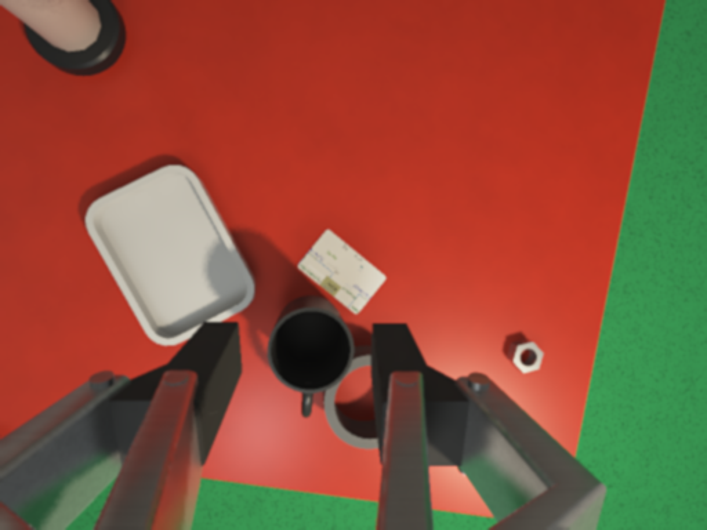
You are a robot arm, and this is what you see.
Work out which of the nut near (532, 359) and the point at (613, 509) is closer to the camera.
The nut near (532, 359) sits closer.
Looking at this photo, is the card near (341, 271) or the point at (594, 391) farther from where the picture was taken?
The point at (594, 391), it's more distant.
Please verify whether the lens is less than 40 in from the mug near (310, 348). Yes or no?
yes
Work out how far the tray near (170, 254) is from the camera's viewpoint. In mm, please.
458 mm, roughly.
